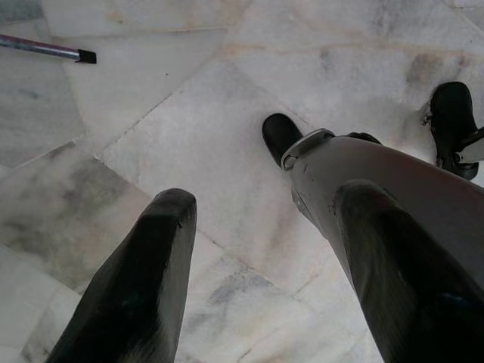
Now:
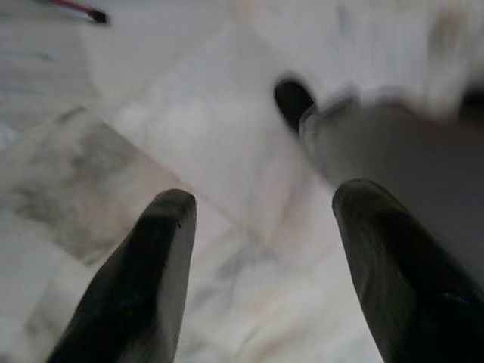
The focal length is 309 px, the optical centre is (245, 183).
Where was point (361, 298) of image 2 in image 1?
on the gripper
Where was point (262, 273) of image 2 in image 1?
[253, 298]
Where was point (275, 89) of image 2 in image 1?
[263, 124]
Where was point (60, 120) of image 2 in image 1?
[50, 156]
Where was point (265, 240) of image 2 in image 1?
[254, 267]
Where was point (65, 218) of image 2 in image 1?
[58, 250]
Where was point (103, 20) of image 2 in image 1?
[91, 59]
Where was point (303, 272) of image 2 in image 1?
[292, 296]
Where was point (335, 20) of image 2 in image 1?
[318, 59]
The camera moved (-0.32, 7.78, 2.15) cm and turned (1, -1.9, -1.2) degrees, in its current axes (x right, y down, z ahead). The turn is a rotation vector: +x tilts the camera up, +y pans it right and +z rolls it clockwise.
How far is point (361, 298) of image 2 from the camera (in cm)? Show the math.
Match in image 1: it moves with the camera, so can't triangulate
Depth ≈ 8.6 cm
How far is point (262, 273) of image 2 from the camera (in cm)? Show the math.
Match in image 1: (253, 298)
Lens distortion: small
Corrected for the turn = (253, 298) rotated by (-1, 1.9, 1.2) degrees = (261, 305)
Shift in y = 305 - 273 = 32 px
Pixels from centre = 305 - 183 = 122 px
Depth = (focal length × move down - pixels from centre × move ahead) / shift = (309 × 7.78 - 122 × 2.15) / 32 = (2404.02 - 262.3) / 32 = 2141.72 / 32 = 66.9 cm
